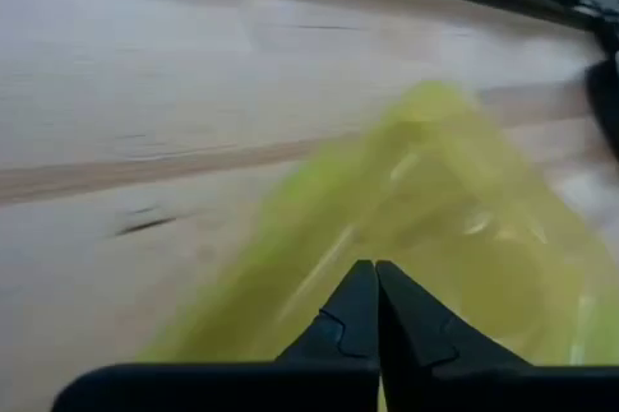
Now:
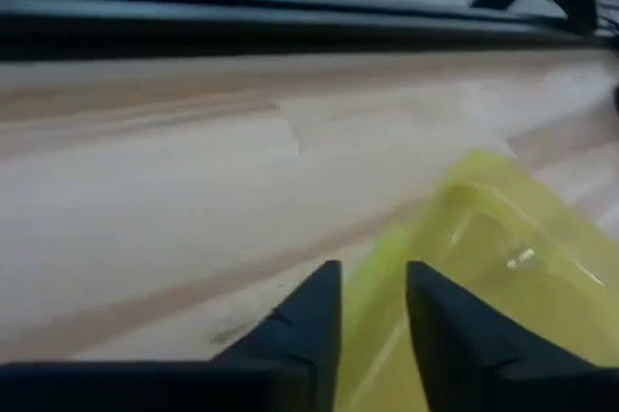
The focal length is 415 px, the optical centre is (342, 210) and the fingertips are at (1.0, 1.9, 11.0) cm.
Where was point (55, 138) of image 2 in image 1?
out of view
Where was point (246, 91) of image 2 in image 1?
out of view
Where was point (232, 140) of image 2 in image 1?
[179, 21]
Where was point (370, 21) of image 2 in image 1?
out of view
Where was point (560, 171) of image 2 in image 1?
[524, 134]
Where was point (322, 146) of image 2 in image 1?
[273, 51]
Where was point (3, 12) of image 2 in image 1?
out of view
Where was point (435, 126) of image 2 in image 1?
[408, 59]
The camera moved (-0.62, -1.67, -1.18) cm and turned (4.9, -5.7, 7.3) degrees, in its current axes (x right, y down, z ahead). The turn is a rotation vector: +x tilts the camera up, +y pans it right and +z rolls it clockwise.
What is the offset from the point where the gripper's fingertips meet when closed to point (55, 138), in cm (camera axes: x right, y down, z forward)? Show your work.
In image 1: out of view, so can't triangulate
Depth by eye ≈ 12.1 cm
Right of the camera = (x − centre x) × depth / focal length = (55 − 342) × 12.1 / 415 = -8.4 cm
Down from the camera = (y − centre y) × depth / focal length = (138 − 210) × 12.1 / 415 = -2.1 cm
Offset = (right, down, depth) − fingertips = (-8.4, -2.1, 12.1) − (1.0, 1.9, 11.0) = (-9.4, -4.0, 1.1) cm
Between the fingers? no
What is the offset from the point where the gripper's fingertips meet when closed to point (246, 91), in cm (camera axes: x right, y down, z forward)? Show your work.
In image 1: out of view, so can't triangulate
Depth by eye ≈ 16.7 cm
Right of the camera = (x − centre x) × depth / focal length = (246 − 342) × 16.7 / 415 = -3.9 cm
Down from the camera = (y − centre y) × depth / focal length = (91 − 210) × 16.7 / 415 = -4.8 cm
Offset = (right, down, depth) − fingertips = (-3.9, -4.8, 16.7) − (1.0, 1.9, 11.0) = (-4.9, -6.7, 5.7) cm
Between the fingers? no
